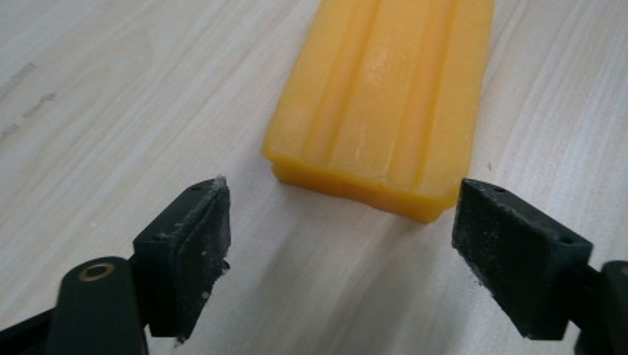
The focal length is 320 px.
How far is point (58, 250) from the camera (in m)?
0.14
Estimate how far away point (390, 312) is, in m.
0.12
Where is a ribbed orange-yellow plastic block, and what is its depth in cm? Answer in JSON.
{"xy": [369, 142], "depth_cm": 11.2}
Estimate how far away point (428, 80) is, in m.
0.12
